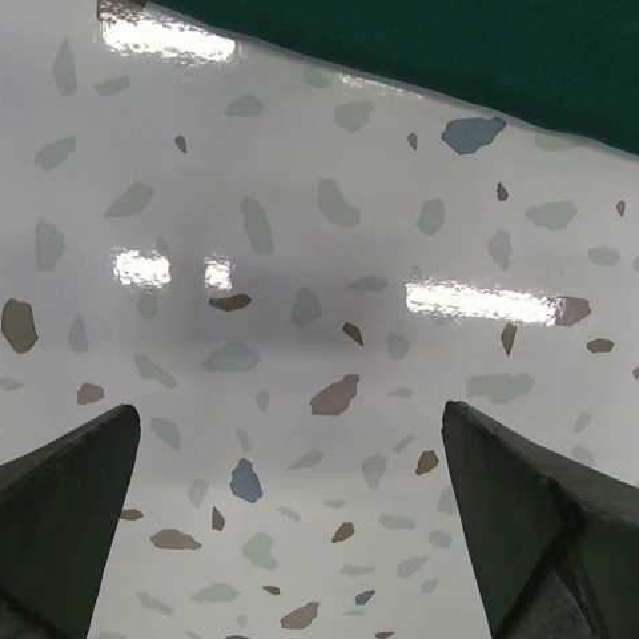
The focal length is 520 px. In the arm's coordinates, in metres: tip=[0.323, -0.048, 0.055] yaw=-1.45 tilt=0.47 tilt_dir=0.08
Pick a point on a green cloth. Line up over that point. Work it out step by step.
Green cloth: at (635, 76)
Where the gripper would land: (293, 347)
Offset right in the image ≈ 0.105 m
Offset up in the image ≈ 0.091 m
Image right, in the arm's axes = (cos(yaw), sin(yaw)) = (cos(-1.45), sin(-1.45)) = (0.121, -0.993)
Image up, in the arm's axes = (-sin(yaw), cos(yaw)) = (0.993, 0.121)
Move = offset right * image right + offset up * image up = 0.105 * (0.121, -0.993) + 0.091 * (0.993, 0.121) = (0.103, -0.093) m
Target = tip + move = (0.323, -0.048) + (0.103, -0.093) = (0.426, -0.141) m
Distance to move = sqrt(0.103^2 + (-0.093)^2) = 0.139 m
Already lined up (within 0.02 m)? 0.139 >= 0.02, so no
